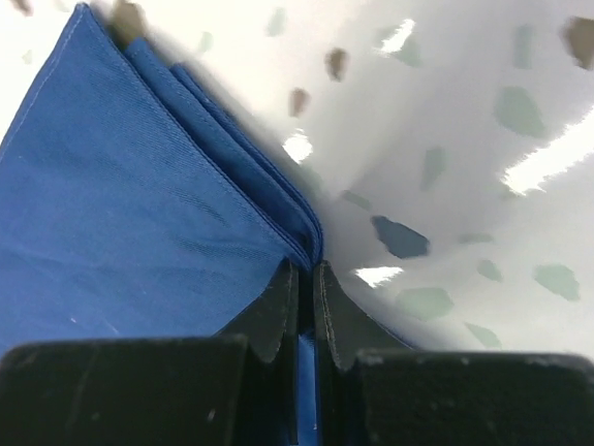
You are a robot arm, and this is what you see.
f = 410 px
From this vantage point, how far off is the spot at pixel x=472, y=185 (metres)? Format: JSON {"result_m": 0.123}
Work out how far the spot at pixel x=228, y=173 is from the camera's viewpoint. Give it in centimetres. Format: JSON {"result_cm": 14.0}
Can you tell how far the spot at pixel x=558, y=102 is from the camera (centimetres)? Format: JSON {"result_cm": 10.6}
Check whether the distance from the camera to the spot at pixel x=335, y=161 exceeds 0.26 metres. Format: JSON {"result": false}
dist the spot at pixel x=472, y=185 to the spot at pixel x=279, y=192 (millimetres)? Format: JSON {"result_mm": 61}
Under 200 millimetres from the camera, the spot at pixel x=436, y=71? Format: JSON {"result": true}
